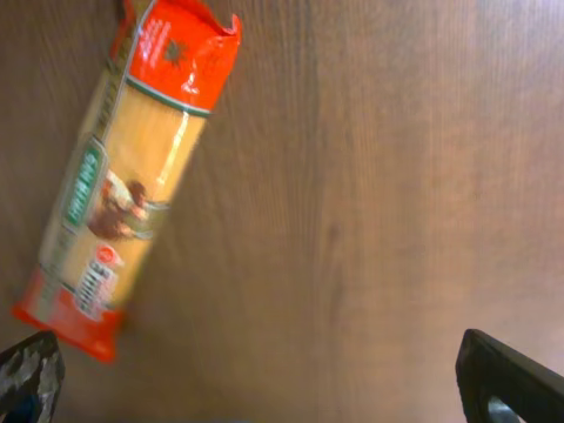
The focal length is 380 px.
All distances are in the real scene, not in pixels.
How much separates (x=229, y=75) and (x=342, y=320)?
218mm

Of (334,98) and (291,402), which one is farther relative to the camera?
(291,402)

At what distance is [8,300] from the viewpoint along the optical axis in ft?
1.190

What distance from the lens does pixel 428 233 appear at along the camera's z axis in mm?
294

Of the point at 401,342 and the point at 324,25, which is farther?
the point at 401,342

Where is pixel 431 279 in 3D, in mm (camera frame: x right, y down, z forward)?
(118, 53, 308)

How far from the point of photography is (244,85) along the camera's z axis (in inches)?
10.61

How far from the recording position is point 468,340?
3.49 inches

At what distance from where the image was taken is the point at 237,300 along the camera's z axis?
0.333 metres

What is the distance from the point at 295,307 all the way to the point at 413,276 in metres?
0.100

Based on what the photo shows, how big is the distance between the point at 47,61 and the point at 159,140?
0.115 meters

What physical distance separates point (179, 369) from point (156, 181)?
0.204 meters

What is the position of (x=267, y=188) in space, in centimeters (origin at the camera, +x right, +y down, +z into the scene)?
(-1.2, -1.8, 29.5)

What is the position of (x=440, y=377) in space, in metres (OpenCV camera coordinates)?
(0.138, 0.146, 0.340)

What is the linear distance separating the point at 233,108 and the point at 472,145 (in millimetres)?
170

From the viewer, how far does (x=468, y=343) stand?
87 millimetres

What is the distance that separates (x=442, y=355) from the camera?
0.332 metres

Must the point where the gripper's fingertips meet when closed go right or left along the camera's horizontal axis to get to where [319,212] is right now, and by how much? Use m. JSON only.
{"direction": "right", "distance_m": 0.033}

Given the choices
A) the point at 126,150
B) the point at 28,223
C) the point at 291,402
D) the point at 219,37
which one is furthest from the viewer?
the point at 291,402

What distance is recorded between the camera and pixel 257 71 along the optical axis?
26.5 centimetres

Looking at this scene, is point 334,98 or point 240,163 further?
point 240,163

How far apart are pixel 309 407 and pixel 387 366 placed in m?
0.088

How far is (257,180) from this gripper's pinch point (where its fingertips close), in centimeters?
20.7

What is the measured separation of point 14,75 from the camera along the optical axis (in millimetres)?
283

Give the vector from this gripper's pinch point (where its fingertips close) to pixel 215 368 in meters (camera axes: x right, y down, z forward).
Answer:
(-0.059, 0.117, 0.269)

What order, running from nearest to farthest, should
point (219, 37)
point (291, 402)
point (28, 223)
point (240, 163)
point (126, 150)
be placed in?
point (219, 37) < point (126, 150) < point (240, 163) < point (28, 223) < point (291, 402)

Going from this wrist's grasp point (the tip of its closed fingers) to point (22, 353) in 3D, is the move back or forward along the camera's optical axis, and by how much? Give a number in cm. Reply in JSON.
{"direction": "back", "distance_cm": 2.0}
